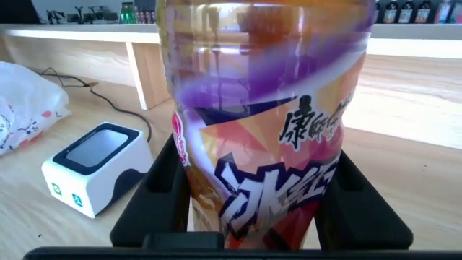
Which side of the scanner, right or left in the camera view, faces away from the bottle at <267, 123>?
left
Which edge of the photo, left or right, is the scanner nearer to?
left
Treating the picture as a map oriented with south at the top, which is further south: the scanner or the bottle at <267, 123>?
the bottle
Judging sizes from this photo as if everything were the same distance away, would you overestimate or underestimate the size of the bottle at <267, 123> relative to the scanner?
overestimate
